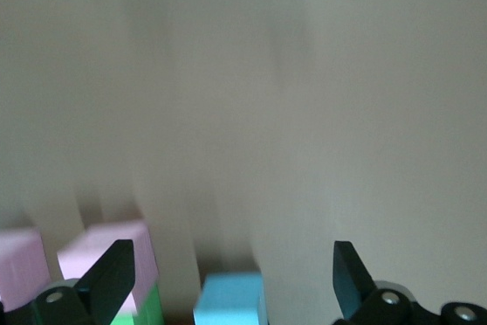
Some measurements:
How far in front of the tool tip does the light blue block at pixel <229, 311> sit along the gripper's axis, ignoring sideways offset, in inches? Just the number.

4.7

How far in front of the tool tip does the pink block at pixel <10, 270> sit along the gripper's axis, ignoring sideways offset, in inches? Just the number.

6.0

gripper axis vs the light blue block at pixel <229, 311>: inside 2 in?

no

left or right to line up w/ the pink block at pixel <10, 270>?

left

